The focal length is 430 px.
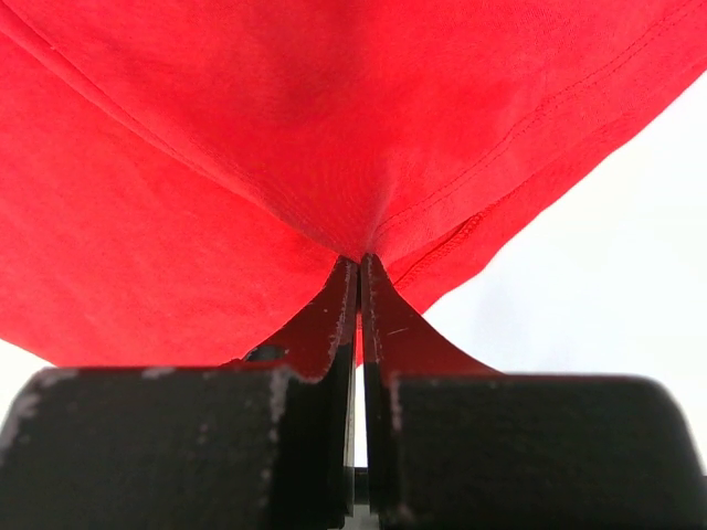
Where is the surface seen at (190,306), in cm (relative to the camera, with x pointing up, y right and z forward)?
(-2.5, -8.6, 21.7)

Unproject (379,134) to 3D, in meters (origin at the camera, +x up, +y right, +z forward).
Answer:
(0.051, 0.009, 0.176)

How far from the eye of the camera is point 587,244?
22.2cm

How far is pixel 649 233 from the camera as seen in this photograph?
0.223 metres

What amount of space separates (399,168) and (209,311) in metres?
0.121

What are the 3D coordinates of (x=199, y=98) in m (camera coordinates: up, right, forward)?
(0.064, -0.065, 0.171)

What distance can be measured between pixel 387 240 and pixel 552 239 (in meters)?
0.096

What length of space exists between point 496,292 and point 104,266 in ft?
0.655

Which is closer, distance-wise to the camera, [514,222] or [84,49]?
[84,49]

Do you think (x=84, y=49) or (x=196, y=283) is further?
(x=196, y=283)

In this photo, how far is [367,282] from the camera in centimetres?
12.5

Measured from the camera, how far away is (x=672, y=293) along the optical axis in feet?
0.774

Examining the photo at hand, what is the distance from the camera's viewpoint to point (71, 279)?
0.672 ft

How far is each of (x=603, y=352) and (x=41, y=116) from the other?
311mm

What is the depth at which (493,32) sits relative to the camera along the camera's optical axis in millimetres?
171

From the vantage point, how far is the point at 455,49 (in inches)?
6.75

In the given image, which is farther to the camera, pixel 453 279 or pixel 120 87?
pixel 453 279

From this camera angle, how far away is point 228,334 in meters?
0.220

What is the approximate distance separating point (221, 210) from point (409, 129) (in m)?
0.095

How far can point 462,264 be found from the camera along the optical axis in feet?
0.709

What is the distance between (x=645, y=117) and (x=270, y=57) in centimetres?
17.1
